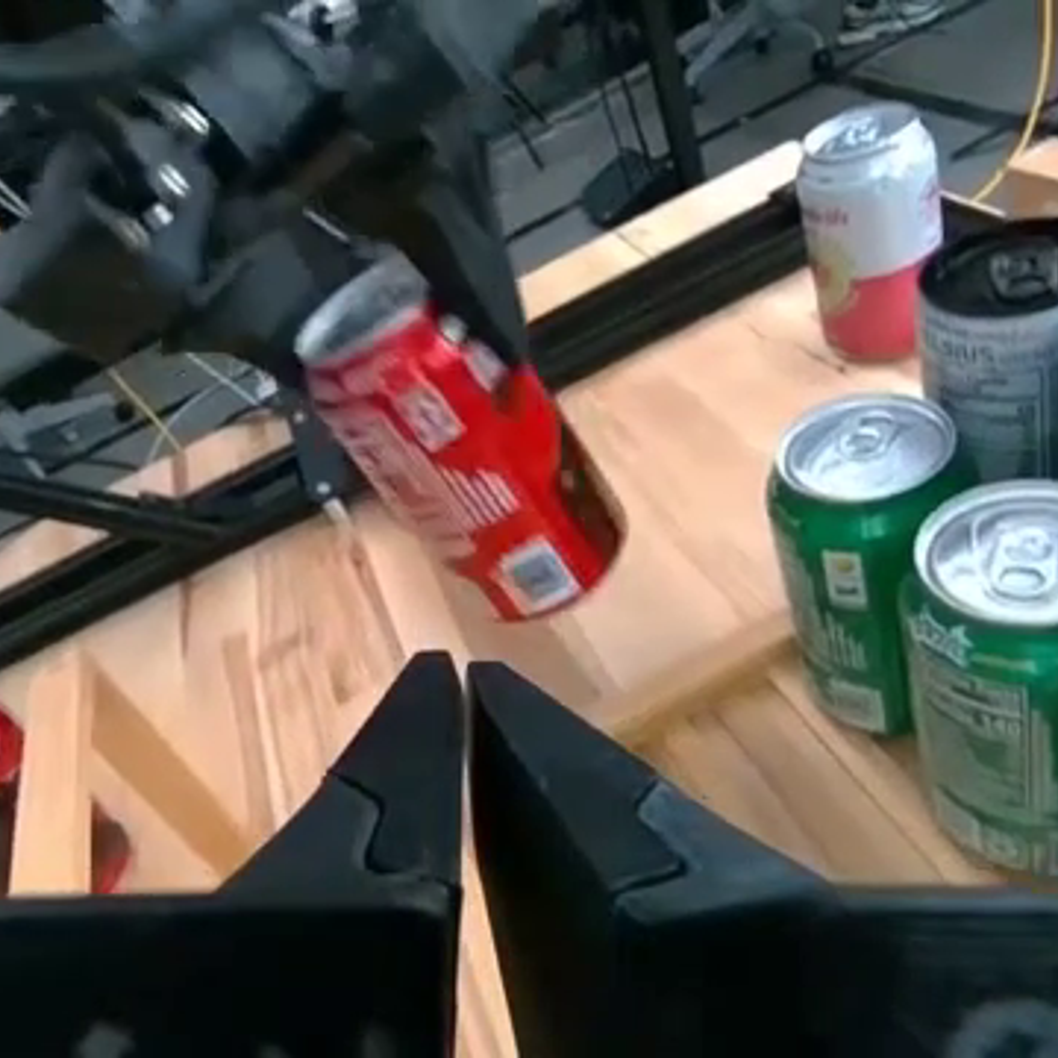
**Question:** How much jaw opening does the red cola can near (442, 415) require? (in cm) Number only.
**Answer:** 6.2

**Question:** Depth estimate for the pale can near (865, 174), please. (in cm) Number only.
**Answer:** 46.9

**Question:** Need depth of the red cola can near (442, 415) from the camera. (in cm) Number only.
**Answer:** 29.0

